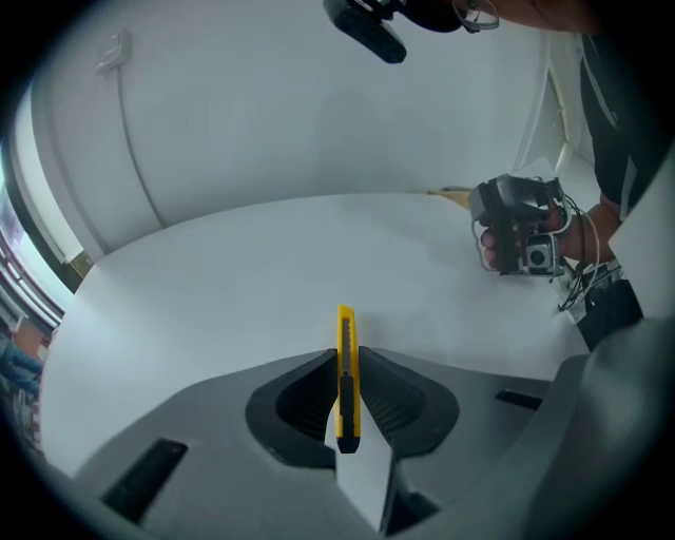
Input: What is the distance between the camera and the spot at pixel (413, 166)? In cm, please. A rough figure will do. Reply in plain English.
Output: The camera is separated from the spot at pixel (413, 166) by 51 cm.
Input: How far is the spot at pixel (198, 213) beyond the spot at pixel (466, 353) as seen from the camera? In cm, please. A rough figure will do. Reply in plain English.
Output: The extra depth of the spot at pixel (198, 213) over the spot at pixel (466, 353) is 21 cm.
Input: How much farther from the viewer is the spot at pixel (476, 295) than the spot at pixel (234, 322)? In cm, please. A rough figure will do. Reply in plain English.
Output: Depth-wise, the spot at pixel (476, 295) exceeds the spot at pixel (234, 322) by 3 cm.
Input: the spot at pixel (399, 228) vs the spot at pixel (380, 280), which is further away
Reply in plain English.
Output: Out of the spot at pixel (399, 228) and the spot at pixel (380, 280), the one further from the camera is the spot at pixel (399, 228).
